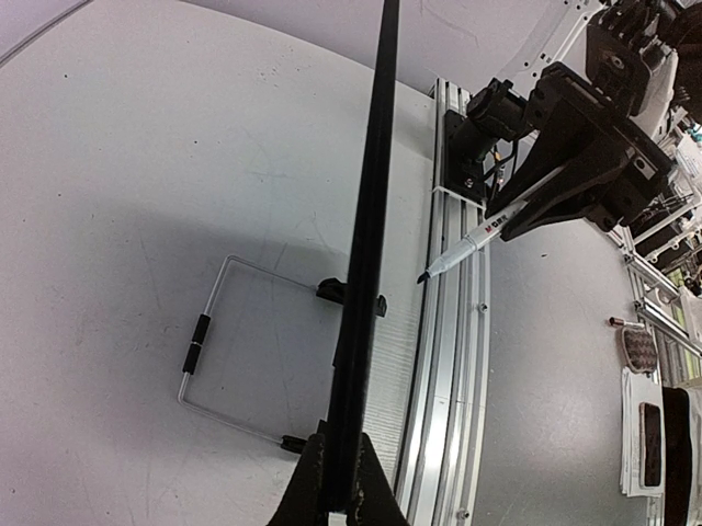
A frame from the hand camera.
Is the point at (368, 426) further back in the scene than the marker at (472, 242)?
yes

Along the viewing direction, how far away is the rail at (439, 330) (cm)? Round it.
40 centimetres

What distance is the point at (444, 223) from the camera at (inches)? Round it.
19 inches

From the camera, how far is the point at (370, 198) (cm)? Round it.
9 centimetres

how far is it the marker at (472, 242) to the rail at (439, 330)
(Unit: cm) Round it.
24 centimetres

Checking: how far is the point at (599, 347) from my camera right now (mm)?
494 millimetres

